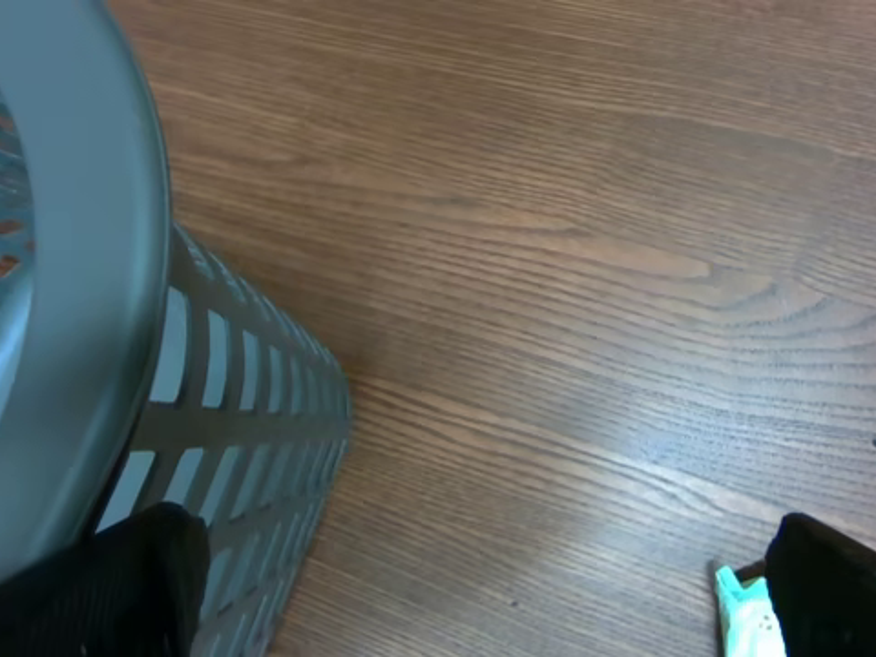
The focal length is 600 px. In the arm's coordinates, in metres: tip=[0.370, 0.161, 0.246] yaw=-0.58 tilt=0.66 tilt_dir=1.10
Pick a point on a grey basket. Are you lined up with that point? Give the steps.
Grey basket: pixel (92, 347)
Going straight down, the gripper lands at: (519, 475)
Gap right in the picture ≈ -0.053 m
Gap up in the picture ≈ 0.028 m
Picture right, in the arm's axes = (cos(yaw), sin(yaw)) = (cos(-0.58), sin(-0.58)) = (0.836, -0.548)
Picture up, in the arm's axes = (-sin(yaw), cos(yaw)) = (0.548, 0.836)
Move = gap right * picture right + gap up * picture up = -0.053 * (0.836, -0.548) + 0.028 * (0.548, 0.836) = (-0.029, 0.052) m
Goal = tip + move = (0.370, 0.161) + (-0.029, 0.052) = (0.341, 0.213) m
Length of the move = sqrt((-0.029)^2 + 0.052^2) = 0.060 m
Lined up (within 0.02 m)? 0.060 >= 0.02, so no
